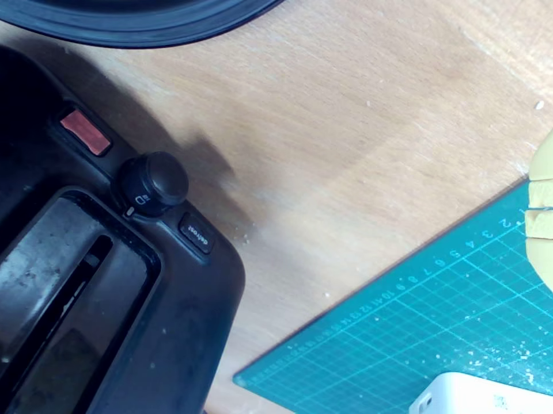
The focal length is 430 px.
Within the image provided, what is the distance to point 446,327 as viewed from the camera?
372mm

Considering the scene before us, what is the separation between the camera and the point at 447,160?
26.7cm

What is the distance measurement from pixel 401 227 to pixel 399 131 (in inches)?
3.21

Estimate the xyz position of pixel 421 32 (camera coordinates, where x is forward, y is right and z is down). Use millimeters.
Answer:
(222, 74, -90)

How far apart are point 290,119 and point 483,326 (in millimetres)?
244

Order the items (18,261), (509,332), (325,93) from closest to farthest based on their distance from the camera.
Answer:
1. (18,261)
2. (325,93)
3. (509,332)

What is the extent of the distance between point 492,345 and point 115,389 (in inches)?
12.38

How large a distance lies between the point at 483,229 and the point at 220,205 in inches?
7.63

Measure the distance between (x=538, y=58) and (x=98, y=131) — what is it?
0.24 m

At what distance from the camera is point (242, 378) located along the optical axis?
0.53 meters

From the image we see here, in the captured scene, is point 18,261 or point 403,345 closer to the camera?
point 18,261

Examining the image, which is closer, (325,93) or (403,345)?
(325,93)

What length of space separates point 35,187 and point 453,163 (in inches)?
9.25

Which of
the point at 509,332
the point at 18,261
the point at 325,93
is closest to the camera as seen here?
the point at 18,261

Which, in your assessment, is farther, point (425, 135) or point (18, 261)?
point (425, 135)

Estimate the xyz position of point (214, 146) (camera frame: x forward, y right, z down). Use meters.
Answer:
(0.305, -0.044, -0.042)

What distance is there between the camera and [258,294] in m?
0.41

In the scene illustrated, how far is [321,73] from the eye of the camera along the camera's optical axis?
0.818 feet

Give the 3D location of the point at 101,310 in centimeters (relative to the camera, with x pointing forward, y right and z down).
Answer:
(22.4, -8.9, 5.3)

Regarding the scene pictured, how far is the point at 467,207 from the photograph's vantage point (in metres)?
0.29

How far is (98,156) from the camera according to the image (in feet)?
0.82

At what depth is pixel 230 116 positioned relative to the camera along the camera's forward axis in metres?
0.28

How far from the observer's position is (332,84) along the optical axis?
0.25 meters
